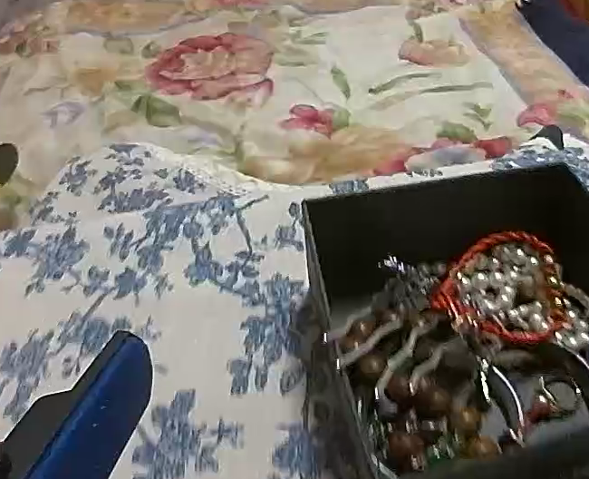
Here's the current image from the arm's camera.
| Euclidean the square black box at (341,231)–pixel (429,267) | 5 cm |
| farther of pixel (420,41) and the square black box at (341,231) | pixel (420,41) |
| pixel (197,319)–pixel (455,239) distance | 13 cm |
| less depth (pixel (455,239) vs pixel (540,106)) | pixel (455,239) |
| nearer item, pixel (355,38) vs pixel (197,319) | pixel (197,319) |
| pixel (409,452) or pixel (429,267) in front | pixel (409,452) |
| pixel (355,38) to pixel (540,106) dist | 43 cm |
